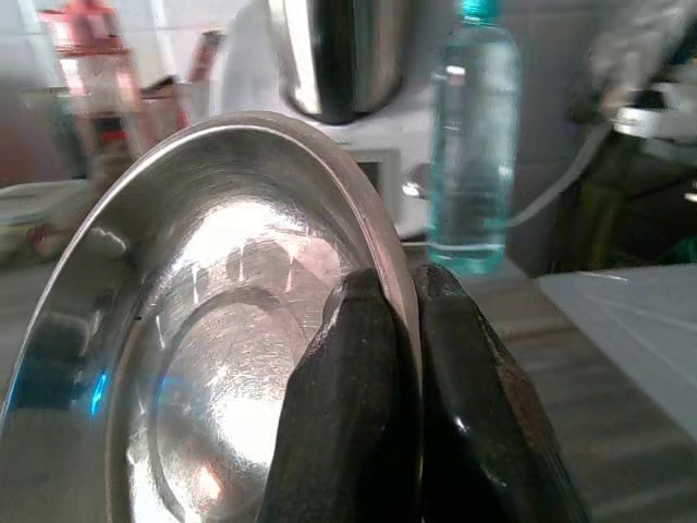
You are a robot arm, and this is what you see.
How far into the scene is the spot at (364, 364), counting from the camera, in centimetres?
roughly 6.2 centimetres
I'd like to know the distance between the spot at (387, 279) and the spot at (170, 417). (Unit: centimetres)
roughly 12.4 centimetres
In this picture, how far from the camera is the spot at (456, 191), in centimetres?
roughly 38.4 centimetres
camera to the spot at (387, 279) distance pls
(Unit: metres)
roughly 0.079 metres
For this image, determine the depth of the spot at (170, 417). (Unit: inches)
roughly 6.4 inches
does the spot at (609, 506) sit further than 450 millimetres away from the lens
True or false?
false
